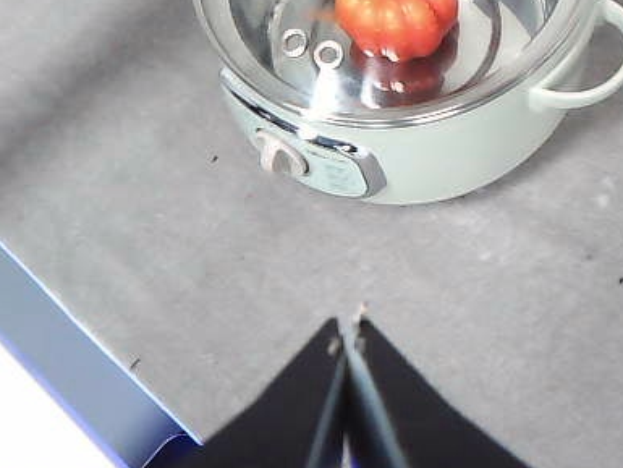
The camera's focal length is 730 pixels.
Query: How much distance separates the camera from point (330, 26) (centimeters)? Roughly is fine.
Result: It's about 52 centimeters away.
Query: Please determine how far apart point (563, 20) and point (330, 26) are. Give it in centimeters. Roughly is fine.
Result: Just about 19 centimeters.
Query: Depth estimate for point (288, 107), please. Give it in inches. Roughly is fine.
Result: Looks like 16 inches.
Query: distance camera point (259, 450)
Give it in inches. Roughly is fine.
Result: The depth is 3 inches.
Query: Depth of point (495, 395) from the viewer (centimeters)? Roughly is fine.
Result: The camera is 46 centimeters from point (495, 395).
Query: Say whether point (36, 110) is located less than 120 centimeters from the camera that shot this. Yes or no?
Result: yes
